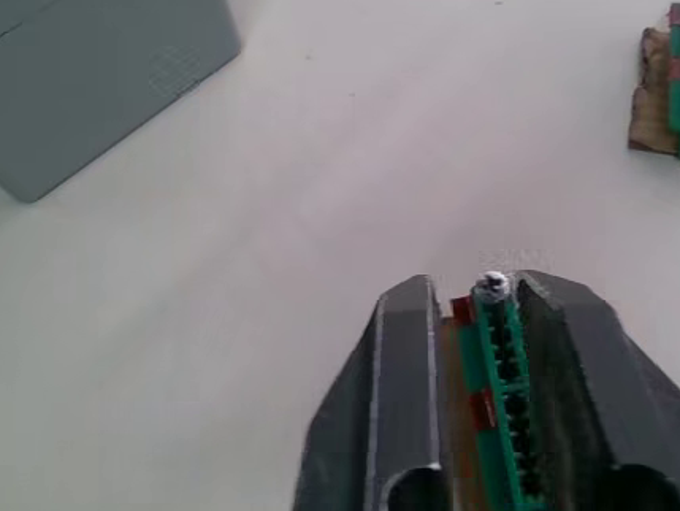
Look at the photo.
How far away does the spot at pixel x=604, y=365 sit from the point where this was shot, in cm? 6.7 cm
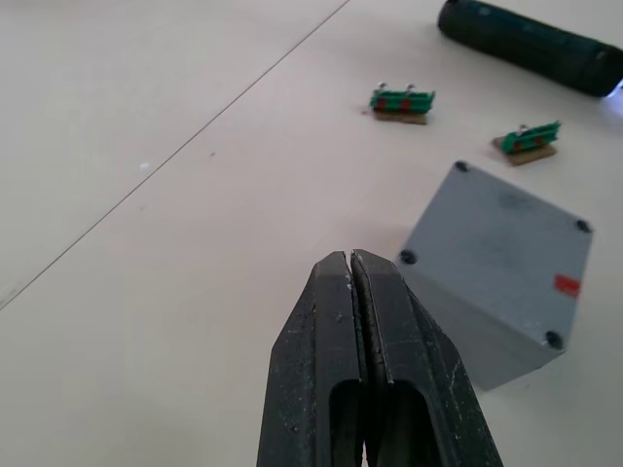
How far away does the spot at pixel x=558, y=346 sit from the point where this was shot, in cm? 14.2 cm
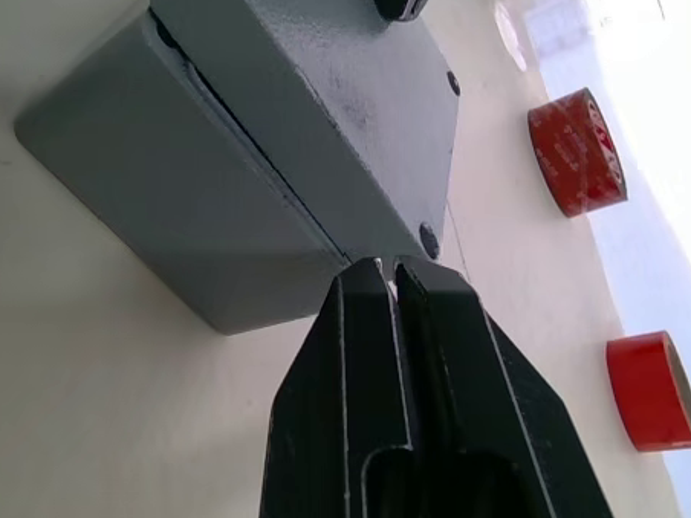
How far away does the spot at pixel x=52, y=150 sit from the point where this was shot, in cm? 10.6 cm
